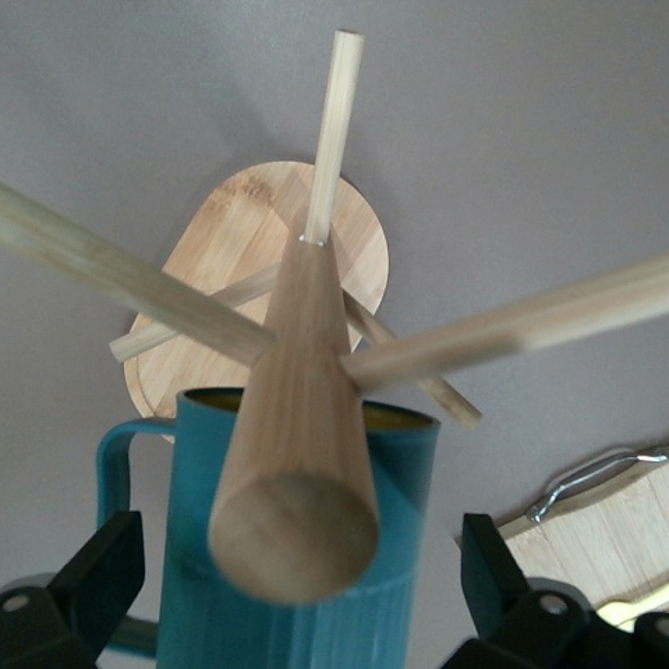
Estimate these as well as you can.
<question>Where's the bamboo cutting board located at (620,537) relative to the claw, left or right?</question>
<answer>right</answer>
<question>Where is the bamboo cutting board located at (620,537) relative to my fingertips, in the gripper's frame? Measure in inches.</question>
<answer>9.4 inches to the right / 4.7 inches down / 10.1 inches forward</answer>
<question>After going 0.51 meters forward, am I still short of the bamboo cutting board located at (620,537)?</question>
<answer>no</answer>
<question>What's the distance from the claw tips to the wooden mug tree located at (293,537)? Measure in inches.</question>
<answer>3.8 inches</answer>
